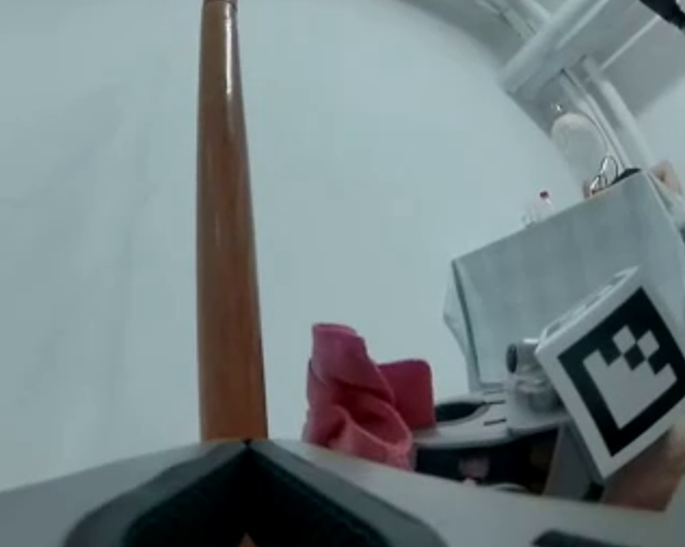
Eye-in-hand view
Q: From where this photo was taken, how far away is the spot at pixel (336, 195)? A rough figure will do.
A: The camera is 86 cm from the spot at pixel (336, 195).
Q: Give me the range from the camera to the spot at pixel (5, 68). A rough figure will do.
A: 55 cm, roughly.
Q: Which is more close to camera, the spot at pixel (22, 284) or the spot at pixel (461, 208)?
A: The spot at pixel (22, 284), by the look of it.
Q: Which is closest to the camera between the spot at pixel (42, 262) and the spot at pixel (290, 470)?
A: The spot at pixel (290, 470) is nearer the lens.
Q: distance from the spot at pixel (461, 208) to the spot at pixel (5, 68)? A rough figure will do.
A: They're about 153 cm apart.
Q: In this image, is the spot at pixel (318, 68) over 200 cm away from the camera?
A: No
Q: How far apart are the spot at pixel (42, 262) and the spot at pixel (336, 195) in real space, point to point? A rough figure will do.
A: Just about 72 cm.
